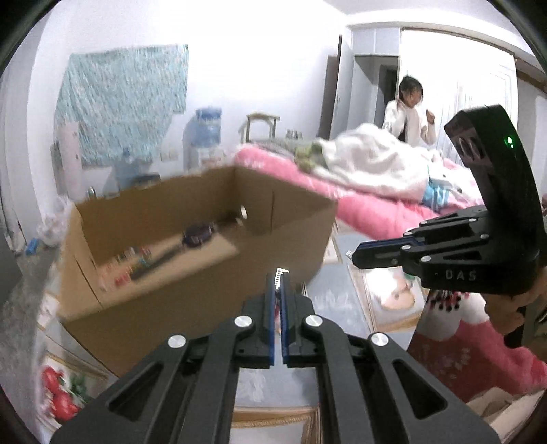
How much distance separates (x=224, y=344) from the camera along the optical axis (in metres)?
0.065

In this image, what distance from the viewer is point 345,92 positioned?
2206 mm

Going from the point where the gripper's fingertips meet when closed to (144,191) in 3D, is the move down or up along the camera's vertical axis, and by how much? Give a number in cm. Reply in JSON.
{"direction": "up", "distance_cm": 9.3}

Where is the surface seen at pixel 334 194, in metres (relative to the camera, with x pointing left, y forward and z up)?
(-0.152, 0.506, 0.090)

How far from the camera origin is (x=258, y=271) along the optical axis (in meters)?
0.185

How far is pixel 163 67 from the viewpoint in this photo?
4.167ft

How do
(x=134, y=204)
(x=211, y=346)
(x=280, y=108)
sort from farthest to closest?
(x=280, y=108) → (x=134, y=204) → (x=211, y=346)

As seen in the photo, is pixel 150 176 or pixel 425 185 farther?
pixel 150 176

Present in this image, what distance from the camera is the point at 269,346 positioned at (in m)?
0.069

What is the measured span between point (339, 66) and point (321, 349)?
290.9cm

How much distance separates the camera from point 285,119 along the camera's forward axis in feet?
7.354

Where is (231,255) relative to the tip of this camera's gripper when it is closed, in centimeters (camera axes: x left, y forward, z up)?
(3.0, 1.8, 1.7)

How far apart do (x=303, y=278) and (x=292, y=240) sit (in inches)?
3.65

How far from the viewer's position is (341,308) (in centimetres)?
24.6

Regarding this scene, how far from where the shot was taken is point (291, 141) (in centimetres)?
86.1

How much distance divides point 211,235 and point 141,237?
12.3 centimetres

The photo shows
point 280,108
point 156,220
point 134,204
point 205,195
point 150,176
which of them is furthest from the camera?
point 280,108

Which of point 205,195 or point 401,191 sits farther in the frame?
point 401,191

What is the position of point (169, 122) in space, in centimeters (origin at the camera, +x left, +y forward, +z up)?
(97.9, 159.8, 101.2)

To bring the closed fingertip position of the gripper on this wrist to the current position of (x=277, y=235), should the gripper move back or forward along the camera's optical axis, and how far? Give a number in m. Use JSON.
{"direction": "forward", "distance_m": 0.049}

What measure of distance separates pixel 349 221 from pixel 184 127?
1891 mm

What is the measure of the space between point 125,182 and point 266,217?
1.792 meters

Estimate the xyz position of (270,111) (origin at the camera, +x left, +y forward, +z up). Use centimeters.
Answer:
(4.2, 208.8, 133.6)

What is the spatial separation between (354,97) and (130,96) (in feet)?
9.205

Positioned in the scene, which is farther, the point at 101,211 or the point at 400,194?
the point at 400,194

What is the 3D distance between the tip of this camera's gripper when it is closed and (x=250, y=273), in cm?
5.1

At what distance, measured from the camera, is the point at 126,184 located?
151.7 cm
